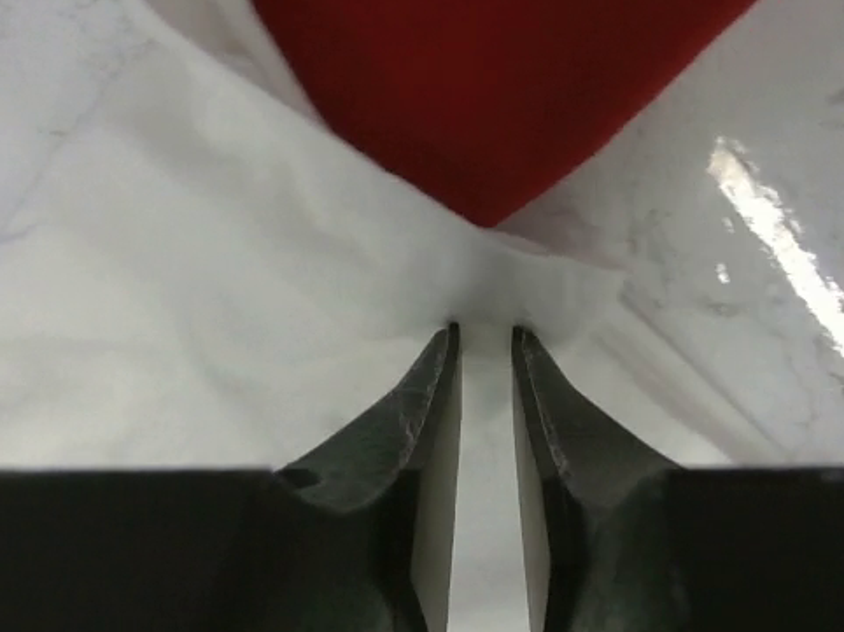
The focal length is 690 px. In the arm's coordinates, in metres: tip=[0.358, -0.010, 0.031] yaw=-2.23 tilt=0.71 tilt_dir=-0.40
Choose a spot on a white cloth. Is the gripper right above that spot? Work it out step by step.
White cloth: at (214, 282)
Going straight down, the gripper lands at: (493, 336)
Offset right in the image ≈ -0.068 m
Offset up in the image ≈ 0.011 m
Image right, in the arm's axes = (cos(yaw), sin(yaw)) = (cos(-2.23), sin(-2.23)) = (-0.612, -0.790)
Image up, in the arm's axes = (-sin(yaw), cos(yaw)) = (0.790, -0.612)
Move = offset right × image right + offset up × image up = -0.068 × (-0.612, -0.790) + 0.011 × (0.790, -0.612) = (0.050, 0.047) m
Target = tip + move = (0.358, -0.010) + (0.050, 0.047) = (0.408, 0.037) m
Distance to move = √(0.050² + 0.047²) = 0.069 m
Lined up (within 0.02 m)? 0.069 ≥ 0.02, so no
